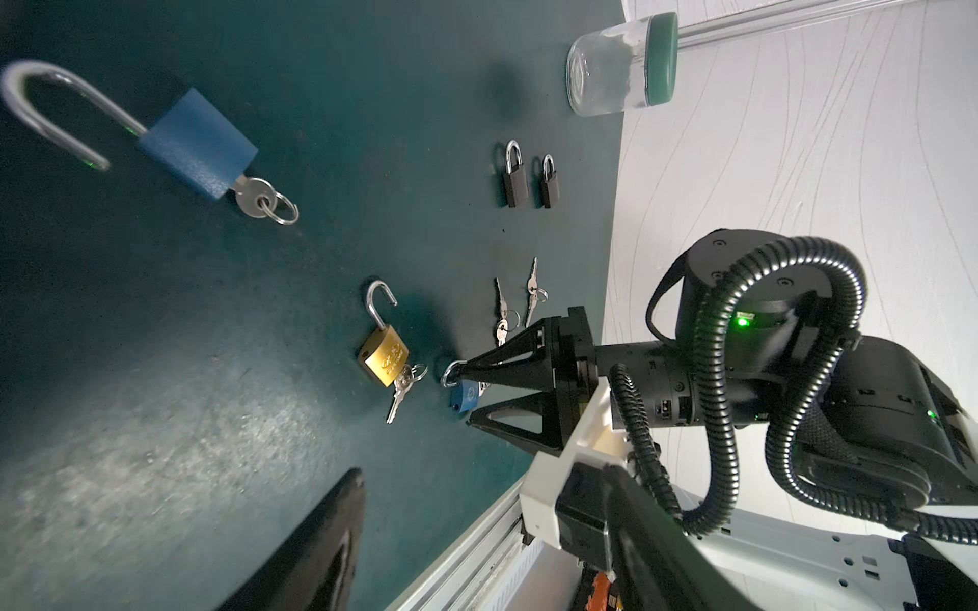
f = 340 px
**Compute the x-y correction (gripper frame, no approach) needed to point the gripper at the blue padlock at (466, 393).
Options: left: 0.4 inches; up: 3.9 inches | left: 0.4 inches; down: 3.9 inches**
left: 0.4 inches; down: 3.9 inches

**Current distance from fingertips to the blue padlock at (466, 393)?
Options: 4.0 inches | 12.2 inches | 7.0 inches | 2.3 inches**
7.0 inches

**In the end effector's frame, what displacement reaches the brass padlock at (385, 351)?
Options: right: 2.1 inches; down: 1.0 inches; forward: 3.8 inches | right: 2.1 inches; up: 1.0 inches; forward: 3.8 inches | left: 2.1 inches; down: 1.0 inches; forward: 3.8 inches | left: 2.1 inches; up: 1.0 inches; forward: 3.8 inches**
left: 2.1 inches; down: 1.0 inches; forward: 3.8 inches

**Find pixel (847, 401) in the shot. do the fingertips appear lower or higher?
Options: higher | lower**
lower

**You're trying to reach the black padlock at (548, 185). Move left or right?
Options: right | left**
right

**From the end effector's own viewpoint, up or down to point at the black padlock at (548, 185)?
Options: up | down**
up

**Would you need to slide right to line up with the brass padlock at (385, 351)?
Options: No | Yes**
No

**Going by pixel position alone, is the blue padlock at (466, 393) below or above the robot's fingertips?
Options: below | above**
above

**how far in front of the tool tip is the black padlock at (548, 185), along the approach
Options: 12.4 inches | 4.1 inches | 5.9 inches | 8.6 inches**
12.4 inches

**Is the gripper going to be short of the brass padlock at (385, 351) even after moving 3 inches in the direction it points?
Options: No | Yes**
Yes

